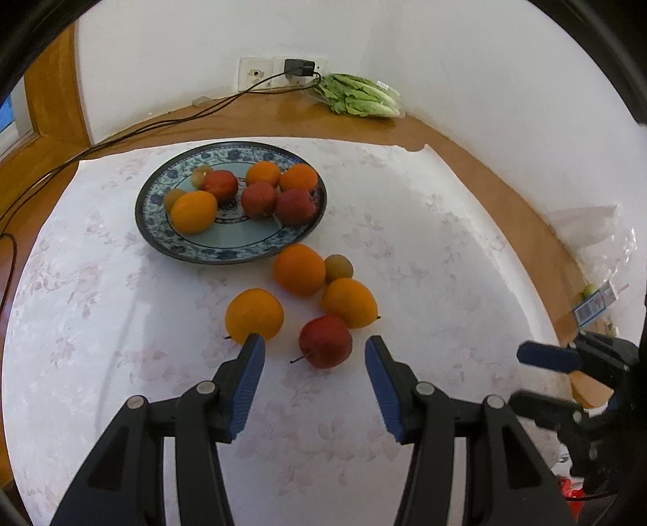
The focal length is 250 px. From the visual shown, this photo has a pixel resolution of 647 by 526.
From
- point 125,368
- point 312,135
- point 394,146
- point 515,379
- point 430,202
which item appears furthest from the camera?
point 394,146

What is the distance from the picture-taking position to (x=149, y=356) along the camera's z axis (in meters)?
0.130

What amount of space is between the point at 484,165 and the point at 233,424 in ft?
2.380

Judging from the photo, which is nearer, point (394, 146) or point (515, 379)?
point (515, 379)

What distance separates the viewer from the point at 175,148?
0.268m

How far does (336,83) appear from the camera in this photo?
41.8cm

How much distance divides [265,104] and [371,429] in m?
0.531

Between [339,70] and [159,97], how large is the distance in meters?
0.509

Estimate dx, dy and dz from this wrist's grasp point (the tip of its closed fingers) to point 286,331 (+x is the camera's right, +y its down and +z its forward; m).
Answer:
(-0.017, 0.001, 0.031)

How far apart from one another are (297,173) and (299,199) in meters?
0.034

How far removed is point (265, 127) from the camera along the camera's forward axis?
33.9cm

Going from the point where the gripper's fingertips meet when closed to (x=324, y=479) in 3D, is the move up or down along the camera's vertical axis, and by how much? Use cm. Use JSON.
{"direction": "down", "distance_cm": 8.5}

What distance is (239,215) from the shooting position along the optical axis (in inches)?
8.03

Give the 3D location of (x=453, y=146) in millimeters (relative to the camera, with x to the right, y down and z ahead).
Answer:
(356, -332, 499)

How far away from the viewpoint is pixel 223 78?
0.372 meters

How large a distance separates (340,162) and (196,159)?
176 millimetres

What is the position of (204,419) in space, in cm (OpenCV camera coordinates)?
(-3.3, 4.4, 6.2)

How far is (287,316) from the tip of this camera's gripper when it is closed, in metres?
0.042

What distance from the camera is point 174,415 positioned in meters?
0.065

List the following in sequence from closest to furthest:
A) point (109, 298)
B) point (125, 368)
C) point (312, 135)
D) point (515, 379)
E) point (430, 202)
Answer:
point (125, 368), point (109, 298), point (515, 379), point (430, 202), point (312, 135)

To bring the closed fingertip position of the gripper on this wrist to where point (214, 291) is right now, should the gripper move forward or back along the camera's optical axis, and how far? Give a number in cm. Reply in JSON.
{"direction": "forward", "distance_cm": 3.5}

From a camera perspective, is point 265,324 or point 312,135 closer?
point 265,324

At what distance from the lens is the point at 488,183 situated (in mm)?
425

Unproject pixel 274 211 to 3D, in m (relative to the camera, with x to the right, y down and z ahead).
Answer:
(-0.031, -0.052, 0.190)

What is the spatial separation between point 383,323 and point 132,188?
11.25 inches

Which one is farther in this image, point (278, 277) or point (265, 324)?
point (278, 277)

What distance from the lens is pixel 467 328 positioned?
190 millimetres
